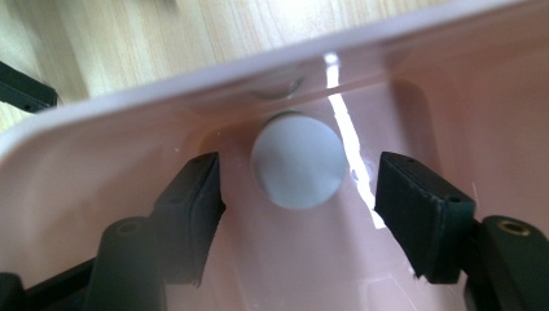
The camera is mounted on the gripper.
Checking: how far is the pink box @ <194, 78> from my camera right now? 0.046 m
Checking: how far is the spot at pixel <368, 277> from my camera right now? 0.186 m
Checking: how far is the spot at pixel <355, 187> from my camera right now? 0.177 m
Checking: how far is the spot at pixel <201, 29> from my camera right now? 0.165 m
